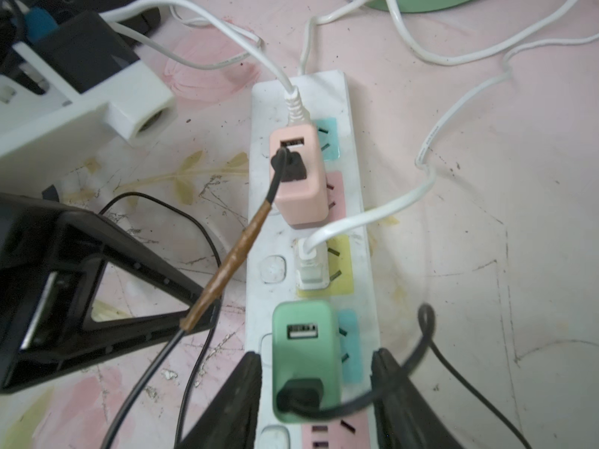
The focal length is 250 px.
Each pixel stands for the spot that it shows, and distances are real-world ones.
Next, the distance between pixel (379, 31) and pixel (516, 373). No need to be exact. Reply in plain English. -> Roughly 280 millimetres.
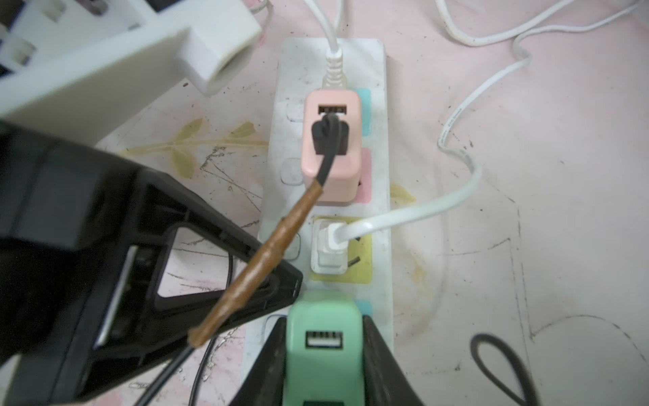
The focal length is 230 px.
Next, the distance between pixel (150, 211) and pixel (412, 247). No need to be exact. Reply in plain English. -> Roughly 147 millimetres.
